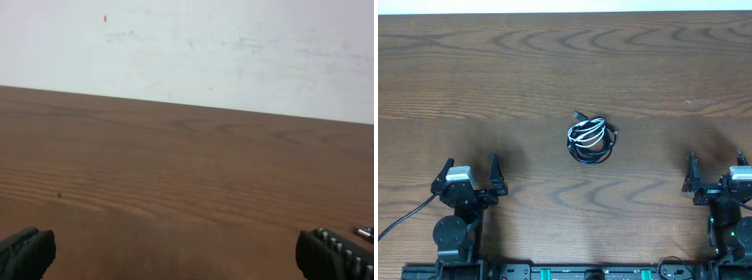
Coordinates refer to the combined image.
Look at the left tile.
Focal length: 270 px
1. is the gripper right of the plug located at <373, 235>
No.
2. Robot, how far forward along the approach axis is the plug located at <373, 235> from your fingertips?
16.7 cm.
